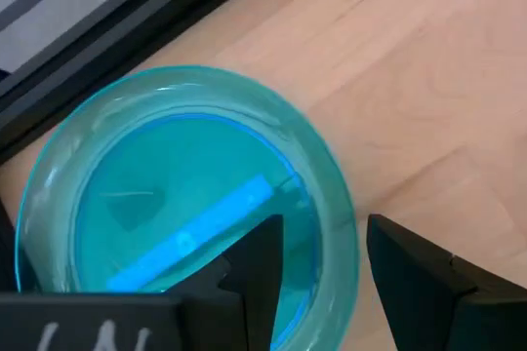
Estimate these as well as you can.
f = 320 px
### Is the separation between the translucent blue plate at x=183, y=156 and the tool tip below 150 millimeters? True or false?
true

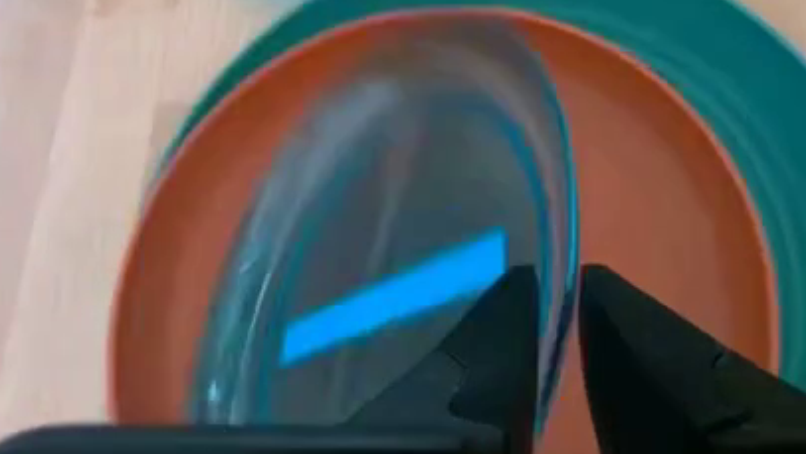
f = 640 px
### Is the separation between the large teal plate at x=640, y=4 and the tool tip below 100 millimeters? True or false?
false

